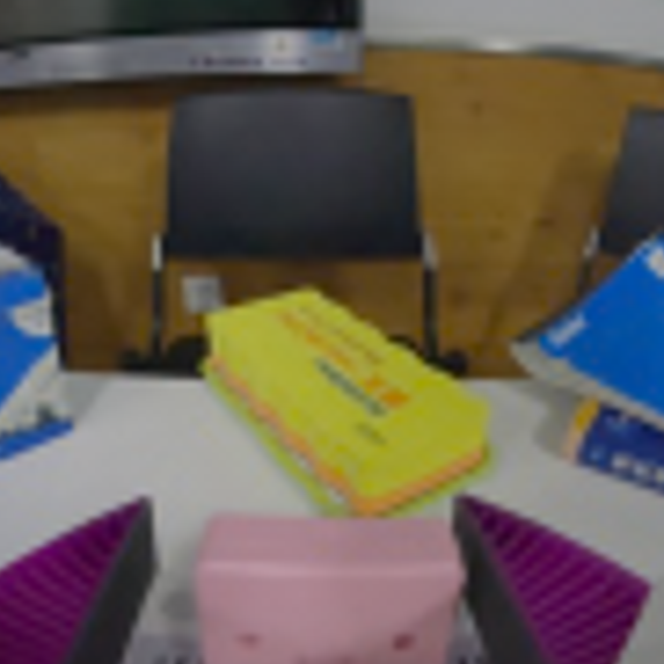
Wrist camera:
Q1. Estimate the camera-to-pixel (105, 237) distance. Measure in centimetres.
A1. ~136.5 centimetres

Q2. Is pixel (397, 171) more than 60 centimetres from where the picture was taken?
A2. yes

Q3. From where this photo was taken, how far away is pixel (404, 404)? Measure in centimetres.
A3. ~29.5 centimetres

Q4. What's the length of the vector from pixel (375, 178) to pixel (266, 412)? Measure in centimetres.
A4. ~80.1 centimetres

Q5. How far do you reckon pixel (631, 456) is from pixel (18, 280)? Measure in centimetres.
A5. ~31.1 centimetres

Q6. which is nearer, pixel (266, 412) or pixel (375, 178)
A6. pixel (266, 412)

